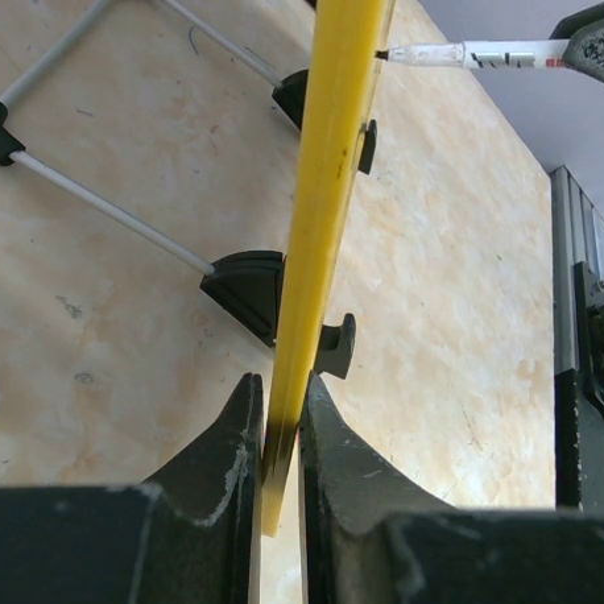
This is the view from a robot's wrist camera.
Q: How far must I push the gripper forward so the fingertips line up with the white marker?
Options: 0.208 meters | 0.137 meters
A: 0.137 meters
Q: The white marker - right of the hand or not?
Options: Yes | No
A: Yes
